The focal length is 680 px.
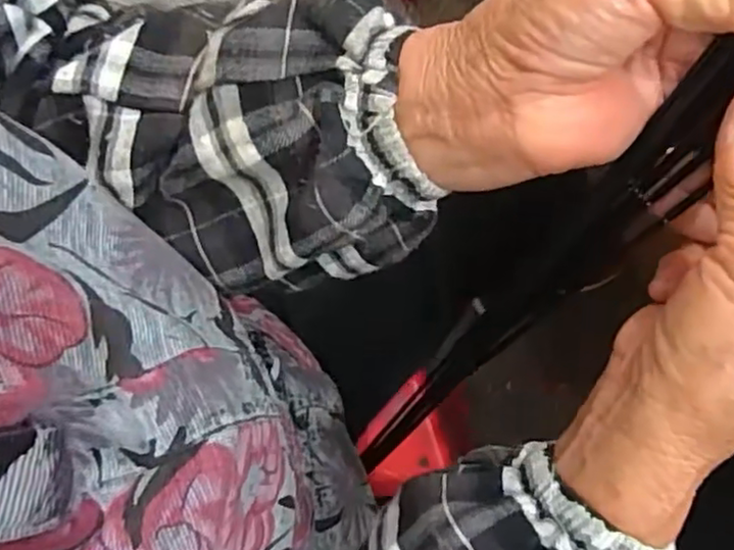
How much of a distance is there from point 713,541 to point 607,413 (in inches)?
10.63

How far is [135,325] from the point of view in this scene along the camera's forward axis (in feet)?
0.729

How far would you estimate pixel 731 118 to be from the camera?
19.5cm

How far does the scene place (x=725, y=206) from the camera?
197mm

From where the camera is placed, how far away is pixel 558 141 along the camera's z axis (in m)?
0.221

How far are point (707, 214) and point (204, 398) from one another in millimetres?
184

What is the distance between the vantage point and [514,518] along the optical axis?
0.696 feet

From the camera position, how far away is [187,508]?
0.661 feet

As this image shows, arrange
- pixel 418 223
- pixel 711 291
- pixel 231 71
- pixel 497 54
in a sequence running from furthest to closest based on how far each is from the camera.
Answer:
pixel 418 223 > pixel 231 71 > pixel 497 54 > pixel 711 291

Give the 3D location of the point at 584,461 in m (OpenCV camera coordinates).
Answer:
(0.073, 0.063, 0.218)

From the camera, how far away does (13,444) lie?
0.152 metres

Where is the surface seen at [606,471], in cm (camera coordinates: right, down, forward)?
(7.7, 6.3, 20.8)

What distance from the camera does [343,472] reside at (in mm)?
369

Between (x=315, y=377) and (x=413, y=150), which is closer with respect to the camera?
(x=413, y=150)

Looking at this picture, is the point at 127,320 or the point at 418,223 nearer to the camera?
the point at 127,320

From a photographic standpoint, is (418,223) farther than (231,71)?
Yes

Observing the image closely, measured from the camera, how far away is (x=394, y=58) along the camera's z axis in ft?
0.769

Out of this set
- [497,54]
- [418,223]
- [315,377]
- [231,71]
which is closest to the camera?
[497,54]

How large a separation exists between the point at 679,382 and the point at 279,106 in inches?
6.42

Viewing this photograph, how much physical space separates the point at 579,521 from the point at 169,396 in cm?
13.2

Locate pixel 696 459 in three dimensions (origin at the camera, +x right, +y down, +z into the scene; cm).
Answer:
(10.2, 5.7, 19.6)

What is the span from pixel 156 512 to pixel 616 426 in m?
0.139

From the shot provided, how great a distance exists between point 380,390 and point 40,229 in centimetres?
41.2
